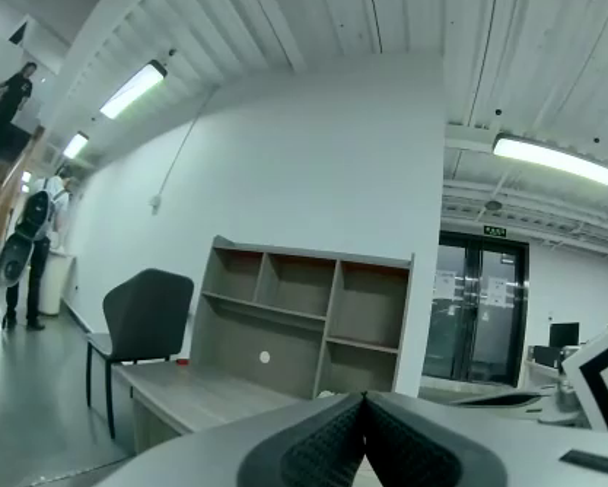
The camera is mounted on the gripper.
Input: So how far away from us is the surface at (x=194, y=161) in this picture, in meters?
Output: 1.615 m
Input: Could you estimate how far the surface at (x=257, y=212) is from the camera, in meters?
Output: 1.157 m
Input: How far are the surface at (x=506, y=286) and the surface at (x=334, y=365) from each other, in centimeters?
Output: 335.4 cm
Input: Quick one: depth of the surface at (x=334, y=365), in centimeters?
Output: 74.1 cm
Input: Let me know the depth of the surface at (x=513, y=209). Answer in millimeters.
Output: 2247 mm
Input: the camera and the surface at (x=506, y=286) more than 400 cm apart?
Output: no
